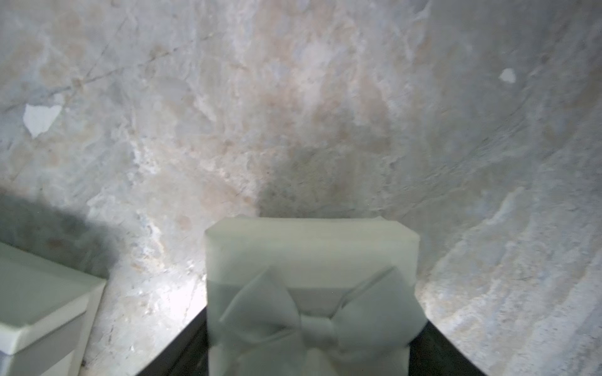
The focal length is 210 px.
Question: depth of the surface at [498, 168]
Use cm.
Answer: 12.1 cm.

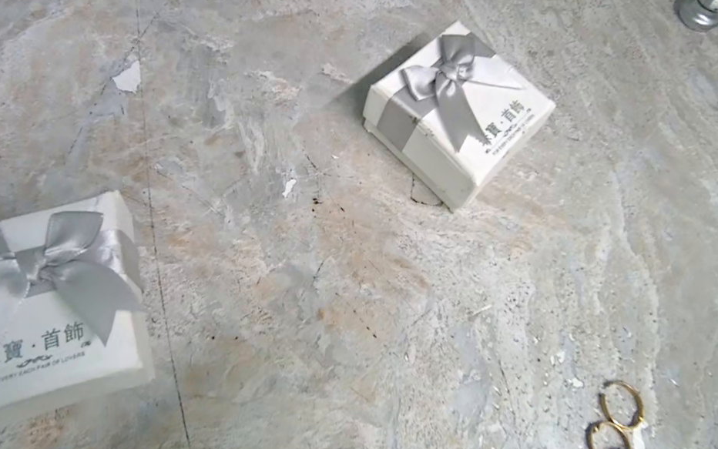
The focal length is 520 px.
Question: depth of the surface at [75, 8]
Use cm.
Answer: 30.4 cm.

